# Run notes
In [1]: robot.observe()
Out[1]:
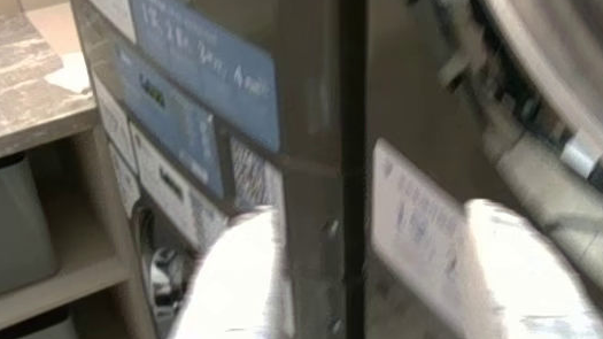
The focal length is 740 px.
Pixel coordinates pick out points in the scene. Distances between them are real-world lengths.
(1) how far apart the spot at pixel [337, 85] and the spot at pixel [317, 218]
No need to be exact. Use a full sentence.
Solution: The real-world distance between the spot at pixel [337, 85] and the spot at pixel [317, 218] is approximately 15 cm.
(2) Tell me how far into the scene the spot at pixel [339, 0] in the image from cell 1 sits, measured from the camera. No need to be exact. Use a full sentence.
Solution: From where the picture was taken, the spot at pixel [339, 0] in the image from cell 1 is about 57 cm away.
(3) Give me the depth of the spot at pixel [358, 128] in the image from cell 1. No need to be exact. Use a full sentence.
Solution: In camera coordinates, the spot at pixel [358, 128] in the image from cell 1 has a depth of 63 cm.
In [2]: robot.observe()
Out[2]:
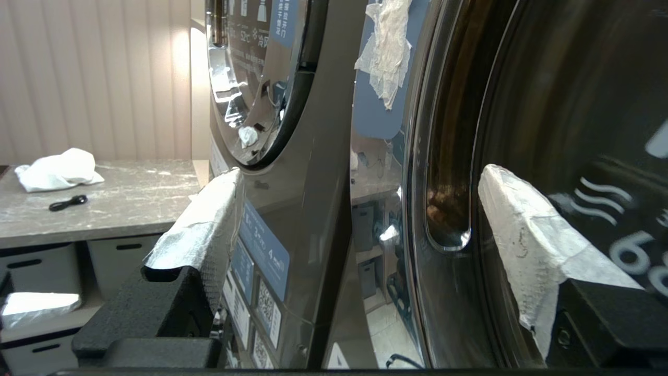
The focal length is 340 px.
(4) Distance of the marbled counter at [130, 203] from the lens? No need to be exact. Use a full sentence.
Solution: In this image, the depth of the marbled counter at [130, 203] is roughly 115 cm.
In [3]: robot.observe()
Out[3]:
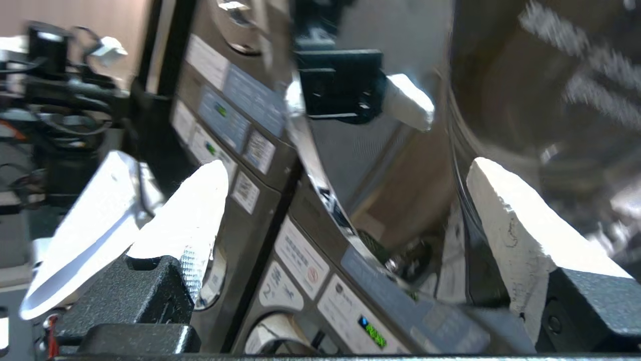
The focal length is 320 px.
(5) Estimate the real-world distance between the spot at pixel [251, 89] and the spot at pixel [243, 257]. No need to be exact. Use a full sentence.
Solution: The actual distance between the spot at pixel [251, 89] and the spot at pixel [243, 257] is close to 49 cm.
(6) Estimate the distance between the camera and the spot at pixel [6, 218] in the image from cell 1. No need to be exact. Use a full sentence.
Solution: The distance between the lens and the spot at pixel [6, 218] in the image from cell 1 is 141 cm.
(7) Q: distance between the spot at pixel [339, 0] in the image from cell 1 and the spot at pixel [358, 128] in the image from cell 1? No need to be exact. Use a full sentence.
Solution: In the real scene, the spot at pixel [339, 0] in the image from cell 1 and the spot at pixel [358, 128] in the image from cell 1 are separated by 11 cm, point to point.
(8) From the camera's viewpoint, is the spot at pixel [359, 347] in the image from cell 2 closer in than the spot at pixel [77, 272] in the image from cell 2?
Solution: yes
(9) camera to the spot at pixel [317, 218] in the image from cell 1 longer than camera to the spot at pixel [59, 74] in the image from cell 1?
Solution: no
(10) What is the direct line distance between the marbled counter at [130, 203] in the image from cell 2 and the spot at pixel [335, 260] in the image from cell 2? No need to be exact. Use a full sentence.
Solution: The direct distance between the marbled counter at [130, 203] in the image from cell 2 and the spot at pixel [335, 260] in the image from cell 2 works out to 98 cm.
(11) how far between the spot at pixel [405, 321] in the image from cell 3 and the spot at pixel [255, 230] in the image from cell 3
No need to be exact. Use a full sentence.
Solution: The spot at pixel [255, 230] in the image from cell 3 lies at a distance from the spot at pixel [405, 321] in the image from cell 3 of about 51 cm.
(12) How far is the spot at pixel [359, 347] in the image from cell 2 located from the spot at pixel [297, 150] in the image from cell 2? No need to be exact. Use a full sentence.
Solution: The distance from the spot at pixel [359, 347] in the image from cell 2 to the spot at pixel [297, 150] in the image from cell 2 is 24 cm.
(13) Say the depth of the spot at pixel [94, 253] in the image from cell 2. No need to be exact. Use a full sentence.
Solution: The z-distance from the camera to the spot at pixel [94, 253] in the image from cell 2 is 115 cm.
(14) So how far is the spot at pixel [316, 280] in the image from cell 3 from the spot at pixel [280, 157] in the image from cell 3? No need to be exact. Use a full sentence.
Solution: Between the spot at pixel [316, 280] in the image from cell 3 and the spot at pixel [280, 157] in the image from cell 3, the distance is 32 cm.
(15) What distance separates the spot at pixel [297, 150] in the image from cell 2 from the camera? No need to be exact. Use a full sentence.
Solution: In camera coordinates, the spot at pixel [297, 150] in the image from cell 2 has a depth of 43 cm.
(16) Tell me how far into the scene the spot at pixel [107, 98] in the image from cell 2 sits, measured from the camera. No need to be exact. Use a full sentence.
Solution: The range from the camera to the spot at pixel [107, 98] in the image from cell 2 is 131 cm.
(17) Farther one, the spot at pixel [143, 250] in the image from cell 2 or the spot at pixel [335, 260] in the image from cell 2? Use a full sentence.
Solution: From the camera's viewpoint, the farther of the spot at pixel [143, 250] in the image from cell 2 and the spot at pixel [335, 260] in the image from cell 2 is the spot at pixel [143, 250] in the image from cell 2.
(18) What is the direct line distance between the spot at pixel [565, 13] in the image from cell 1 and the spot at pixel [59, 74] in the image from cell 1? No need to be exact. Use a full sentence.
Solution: Between the spot at pixel [565, 13] in the image from cell 1 and the spot at pixel [59, 74] in the image from cell 1, the distance is 119 cm.
